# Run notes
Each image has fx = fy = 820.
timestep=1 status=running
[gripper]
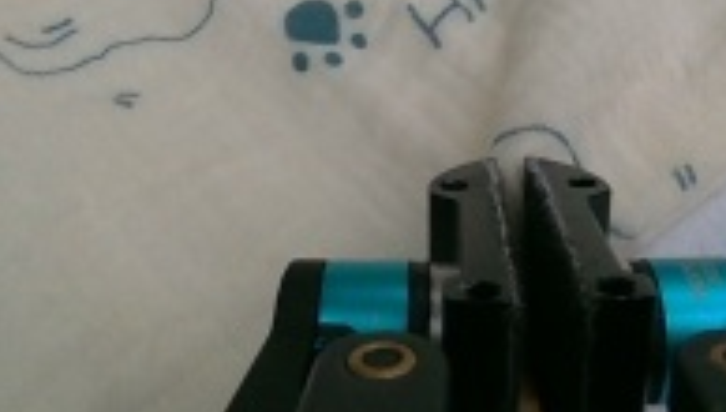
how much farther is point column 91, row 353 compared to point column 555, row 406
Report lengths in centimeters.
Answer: Point column 91, row 353 is farther by 2.6 cm.
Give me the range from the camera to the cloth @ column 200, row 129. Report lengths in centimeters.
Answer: It's 12.9 cm away.
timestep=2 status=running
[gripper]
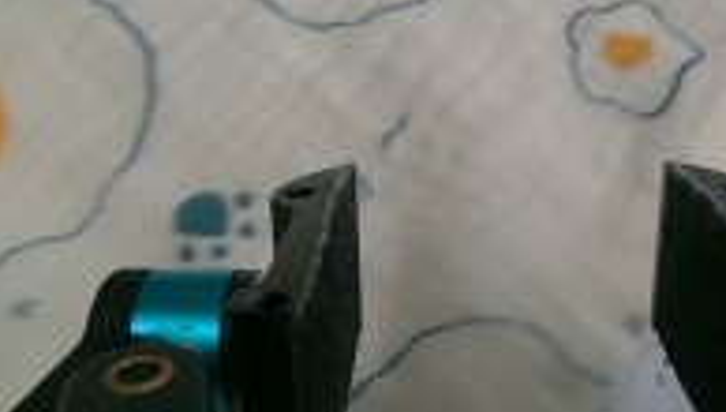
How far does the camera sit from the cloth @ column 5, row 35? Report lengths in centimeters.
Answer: 17.1 cm or so.
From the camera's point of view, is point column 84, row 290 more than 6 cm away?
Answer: Yep.
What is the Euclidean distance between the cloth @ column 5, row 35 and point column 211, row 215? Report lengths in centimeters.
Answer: About 6.4 cm.
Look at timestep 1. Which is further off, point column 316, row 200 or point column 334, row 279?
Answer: It's point column 316, row 200.
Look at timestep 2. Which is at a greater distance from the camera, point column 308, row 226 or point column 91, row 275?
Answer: Point column 91, row 275 sits farther back.
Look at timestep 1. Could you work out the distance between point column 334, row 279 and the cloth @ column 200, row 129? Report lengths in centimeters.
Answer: It comes to 5.3 cm.
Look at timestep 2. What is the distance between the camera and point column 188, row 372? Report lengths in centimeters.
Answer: 6.8 cm or so.
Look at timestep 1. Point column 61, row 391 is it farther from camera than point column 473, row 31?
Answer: Nope.
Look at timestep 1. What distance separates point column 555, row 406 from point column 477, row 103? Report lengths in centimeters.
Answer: Approximately 5.8 cm.
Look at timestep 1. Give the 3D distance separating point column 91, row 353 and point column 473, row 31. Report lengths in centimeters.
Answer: Around 7.5 cm.
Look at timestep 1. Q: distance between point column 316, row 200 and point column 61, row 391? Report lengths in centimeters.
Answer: About 4.3 cm, straight-line.
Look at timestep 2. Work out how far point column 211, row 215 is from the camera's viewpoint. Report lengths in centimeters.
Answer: Around 14.5 cm.
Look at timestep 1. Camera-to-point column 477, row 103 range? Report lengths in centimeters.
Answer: Its depth is about 12.6 cm.
